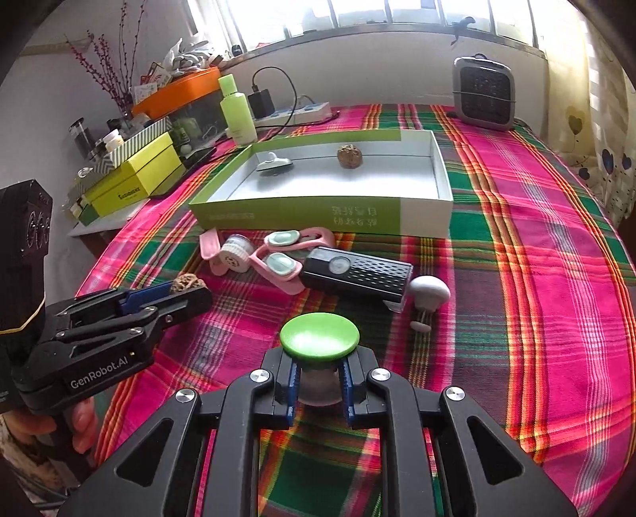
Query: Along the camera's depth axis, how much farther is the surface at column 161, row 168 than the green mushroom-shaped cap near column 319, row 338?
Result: Looks like 34.2 centimetres.
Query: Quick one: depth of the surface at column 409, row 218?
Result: 16.4 centimetres.
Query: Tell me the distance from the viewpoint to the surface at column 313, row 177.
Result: About 26.6 centimetres from the camera.
